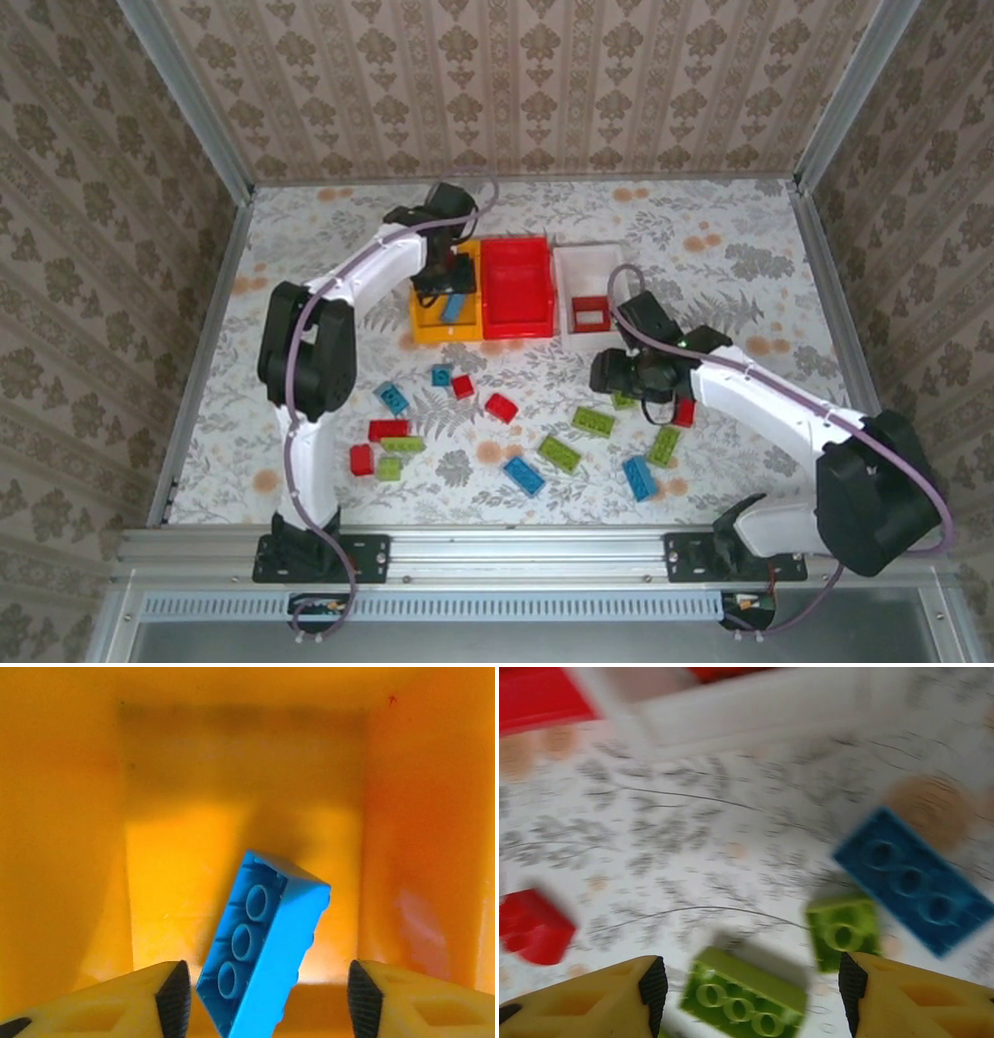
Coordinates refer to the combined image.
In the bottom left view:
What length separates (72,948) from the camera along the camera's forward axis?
11.0cm

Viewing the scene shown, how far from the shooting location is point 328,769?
14.1 centimetres

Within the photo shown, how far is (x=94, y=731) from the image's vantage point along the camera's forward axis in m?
0.12

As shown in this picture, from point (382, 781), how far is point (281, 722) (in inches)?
1.81

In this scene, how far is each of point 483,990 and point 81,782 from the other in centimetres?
12.4

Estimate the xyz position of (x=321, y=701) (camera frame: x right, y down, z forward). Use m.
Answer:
(0.027, -0.055, 0.126)

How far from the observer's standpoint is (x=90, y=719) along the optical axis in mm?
117

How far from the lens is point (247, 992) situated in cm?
11.7

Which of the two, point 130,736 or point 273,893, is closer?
point 273,893

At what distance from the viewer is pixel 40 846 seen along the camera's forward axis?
9.5cm

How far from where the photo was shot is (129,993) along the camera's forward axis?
0.240 feet

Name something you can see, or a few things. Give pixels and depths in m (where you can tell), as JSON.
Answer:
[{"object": "yellow-orange bin", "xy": [422, 857]}, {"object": "blue lego", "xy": [264, 947], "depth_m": 0.114}]

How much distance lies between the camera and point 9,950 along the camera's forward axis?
8.5cm

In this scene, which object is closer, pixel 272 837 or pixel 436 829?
pixel 436 829

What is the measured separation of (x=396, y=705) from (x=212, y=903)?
0.10 m

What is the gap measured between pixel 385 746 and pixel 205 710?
69 mm

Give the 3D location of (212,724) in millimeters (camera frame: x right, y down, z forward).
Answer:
(-13, -50, 139)
